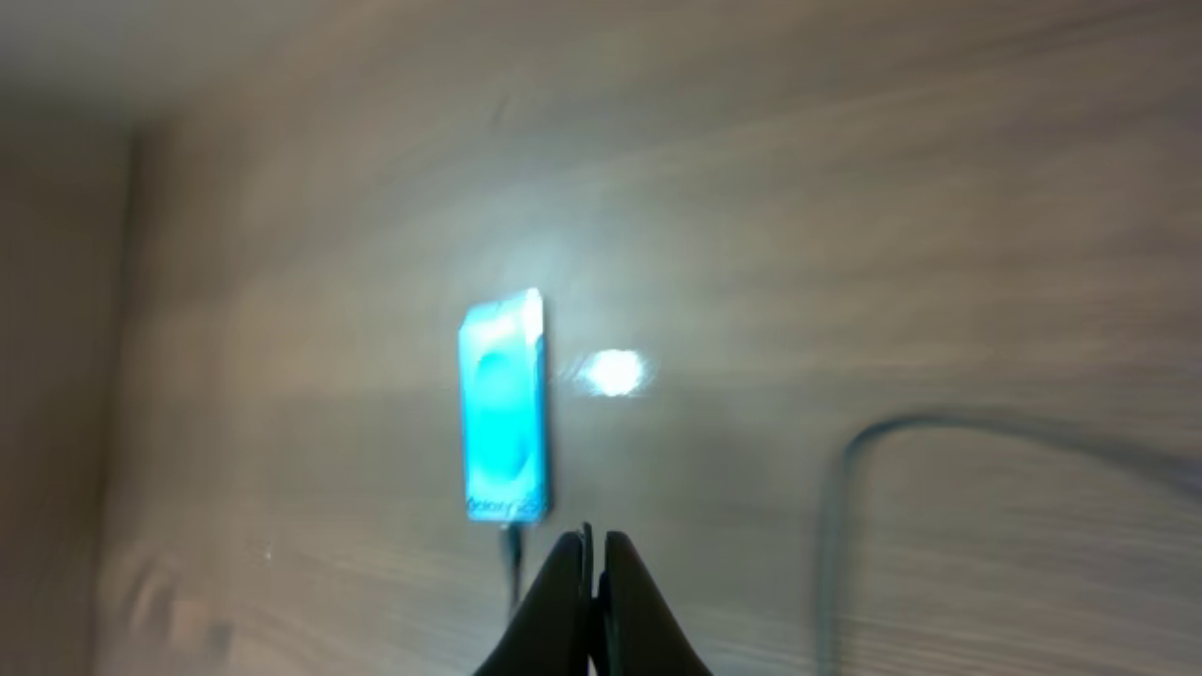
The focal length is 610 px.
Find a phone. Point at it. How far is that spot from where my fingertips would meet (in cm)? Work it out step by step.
Where the fingertips would meet: pixel (593, 560), depth ≈ 9.5 cm
Phone: pixel (508, 498), depth ≈ 41.4 cm
Forward = object depth - fingertip depth = 41.4 - 9.5 = 31.9 cm
Right of the fingertips ≈ -5.9 cm
Down from the fingertips ≈ 7.5 cm
Distance = √(forward² + right² + down²) = √(31.9² + (-5.9)² + 7.5²) = 33.3 cm
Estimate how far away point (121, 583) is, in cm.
74.3
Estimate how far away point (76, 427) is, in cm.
76.2
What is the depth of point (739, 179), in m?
0.345
